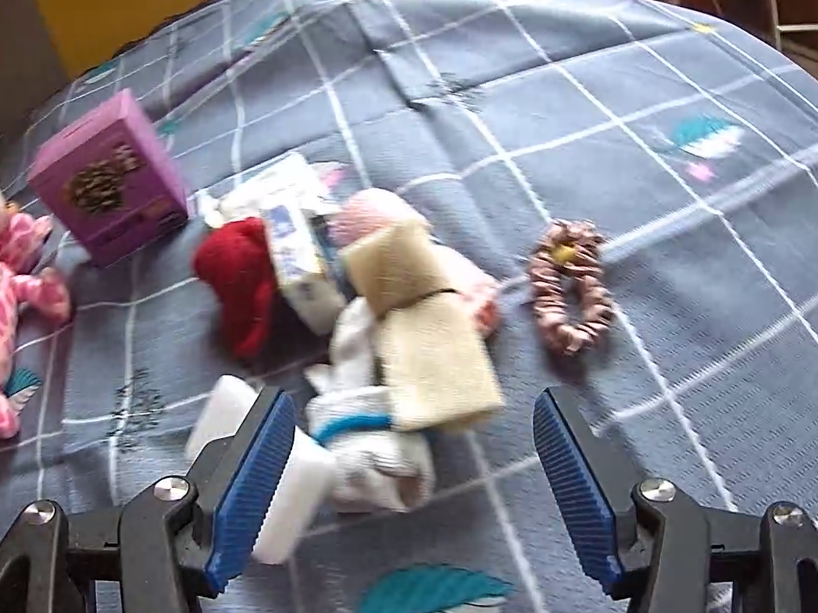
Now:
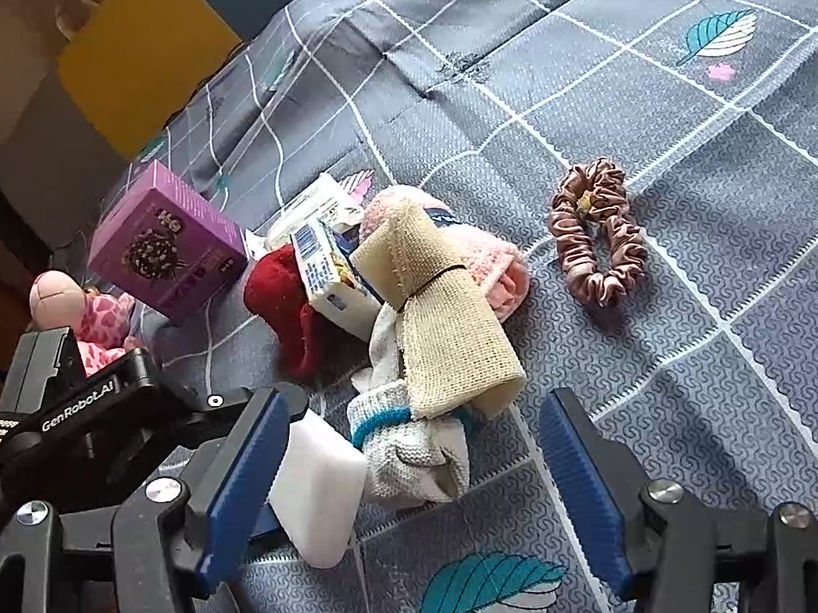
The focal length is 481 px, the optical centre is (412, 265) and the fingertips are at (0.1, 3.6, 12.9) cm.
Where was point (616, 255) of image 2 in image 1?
[586, 312]
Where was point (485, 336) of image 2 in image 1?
[472, 363]
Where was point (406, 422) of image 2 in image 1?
[382, 430]
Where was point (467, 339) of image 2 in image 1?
[455, 362]
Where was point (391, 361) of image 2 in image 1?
[363, 365]
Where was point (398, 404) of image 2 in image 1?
[375, 412]
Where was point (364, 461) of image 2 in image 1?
[333, 463]
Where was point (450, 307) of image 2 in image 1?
[441, 328]
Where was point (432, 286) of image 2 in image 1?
[422, 304]
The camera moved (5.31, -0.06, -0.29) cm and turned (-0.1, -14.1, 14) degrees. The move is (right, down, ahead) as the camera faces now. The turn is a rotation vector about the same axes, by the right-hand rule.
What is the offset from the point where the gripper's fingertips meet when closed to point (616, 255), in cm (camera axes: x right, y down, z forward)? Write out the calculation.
Same point in image 1: (586, 312)
Lens distortion: small
With the camera's turn undone = (586, 312) rotated by (0.1, 14.1, -14) degrees = (742, 252)
Parallax in x = 742 − 616 = 126 px
Pixels from centre = 742 − 412 = 330 px
Depth = (focal length × move right − pixels from centre × move ahead) / parallax = (481 × 5.31 − 330 × (-0.29)) / 126 = (2554.11 − (-95.7)) / 126 = 2649.81 / 126 = 21.0 cm
Right of the camera ≈ 9.5 cm
Down from the camera ≈ -0.5 cm
From the fingertips = (right, down, depth) − fingertips = (9.5, -0.5, 21.0) − (0.1, 3.6, 12.9) = (9.4, -4.1, 8.1) cm
Between the fingers? no
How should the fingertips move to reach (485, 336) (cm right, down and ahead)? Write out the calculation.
Same point in image 1: (472, 363)
Lens distortion: small
With the camera's turn undone = (472, 363) rotated by (0.1, 14.1, -14) degrees = (622, 335)
Parallax in x = 622 − 485 = 137 px
Pixels from centre = 622 − 412 = 210 px
Depth = (focal length × move right − pixels from centre × move ahead) / parallax = (481 × 5.31 − 210 × (-0.29)) / 137 = (2554.11 − (-60.9)) / 137 = 2615.01 / 137 = 19.1 cm
Right of the camera = (x − centre x) × depth / focal length = (485 − 412) × 19.1 / 481 = 2.9 cm
Down from the camera = (y − centre y) × depth / focal length = (336 − 265) × 19.1 / 481 = 2.8 cm
From the fingertips = (right, down, depth) − fingertips = (2.9, 2.8, 19.1) − (0.1, 3.6, 12.9) = (2.8, -0.8, 6.2) cm
Between the fingers? no
